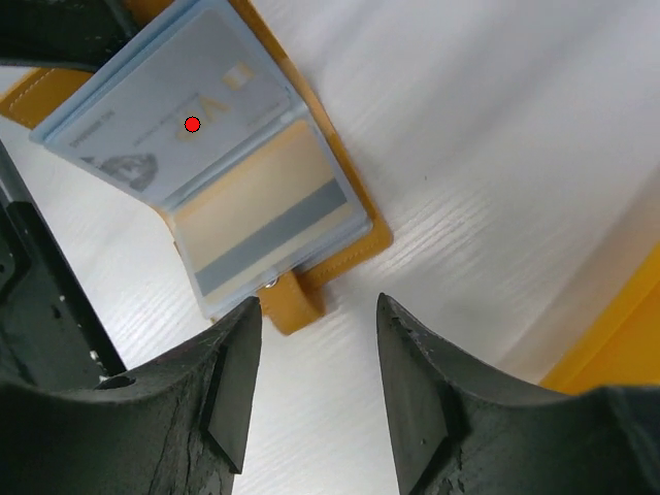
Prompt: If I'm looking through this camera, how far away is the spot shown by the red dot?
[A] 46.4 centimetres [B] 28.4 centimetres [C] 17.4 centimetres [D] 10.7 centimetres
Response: C

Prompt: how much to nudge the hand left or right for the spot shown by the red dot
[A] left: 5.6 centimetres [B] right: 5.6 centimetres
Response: A

